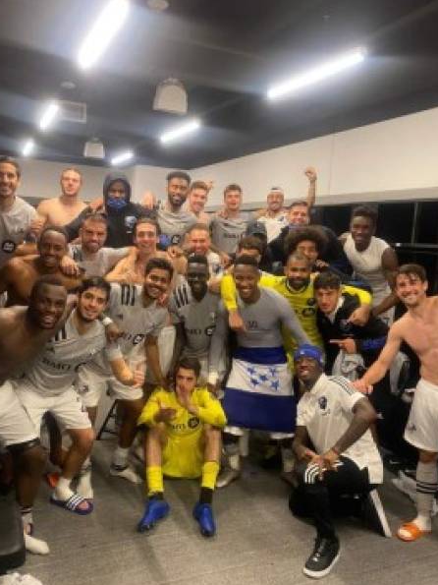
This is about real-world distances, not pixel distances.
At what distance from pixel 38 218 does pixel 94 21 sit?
266 centimetres

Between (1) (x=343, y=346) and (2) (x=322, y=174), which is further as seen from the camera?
(2) (x=322, y=174)

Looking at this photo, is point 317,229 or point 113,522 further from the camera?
point 317,229

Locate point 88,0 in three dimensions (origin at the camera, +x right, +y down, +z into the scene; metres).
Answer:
(-1.18, -2.64, 4.58)

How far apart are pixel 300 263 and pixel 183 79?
14.4ft

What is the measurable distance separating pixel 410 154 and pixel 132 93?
4032 mm

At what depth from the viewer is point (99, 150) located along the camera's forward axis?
1085 cm

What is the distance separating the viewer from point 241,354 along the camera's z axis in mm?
3350

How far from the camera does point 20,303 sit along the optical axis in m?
2.83

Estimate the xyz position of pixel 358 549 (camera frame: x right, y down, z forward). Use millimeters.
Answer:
(741, 1359, 2672)

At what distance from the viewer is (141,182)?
43.6 feet

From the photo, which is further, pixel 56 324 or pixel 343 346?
pixel 343 346

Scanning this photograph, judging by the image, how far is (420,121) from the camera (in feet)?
20.3

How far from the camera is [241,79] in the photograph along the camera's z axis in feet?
21.2

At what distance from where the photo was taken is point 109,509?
2876 mm

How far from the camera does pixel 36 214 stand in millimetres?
3511

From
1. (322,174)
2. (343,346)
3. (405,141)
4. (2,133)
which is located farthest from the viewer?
(2,133)

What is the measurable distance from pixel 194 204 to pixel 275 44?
198 cm

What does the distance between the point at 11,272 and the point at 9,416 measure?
83 centimetres

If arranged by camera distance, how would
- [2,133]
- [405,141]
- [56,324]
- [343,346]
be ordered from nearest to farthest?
1. [56,324]
2. [343,346]
3. [405,141]
4. [2,133]

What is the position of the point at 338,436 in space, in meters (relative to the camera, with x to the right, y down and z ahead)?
(0.67, 0.80, 2.83)

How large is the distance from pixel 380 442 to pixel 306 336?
1.32 m

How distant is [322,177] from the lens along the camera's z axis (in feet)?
25.6
